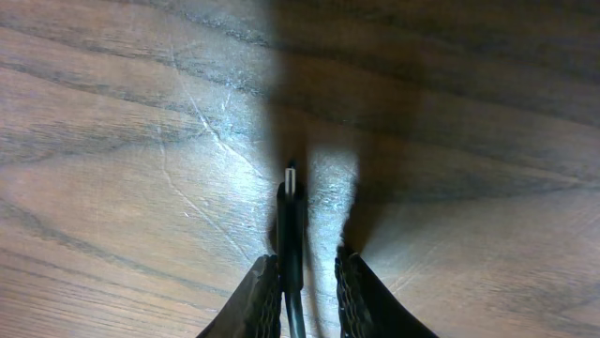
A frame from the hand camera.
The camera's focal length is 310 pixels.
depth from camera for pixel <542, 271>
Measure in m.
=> 0.086 m
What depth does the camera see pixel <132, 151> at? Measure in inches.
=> 3.3 in
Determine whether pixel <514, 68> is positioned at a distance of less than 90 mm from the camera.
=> yes
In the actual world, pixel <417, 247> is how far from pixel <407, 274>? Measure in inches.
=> 0.5 in
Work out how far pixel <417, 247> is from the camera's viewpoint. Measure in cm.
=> 8.8 cm
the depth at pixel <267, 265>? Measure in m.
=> 0.095 m
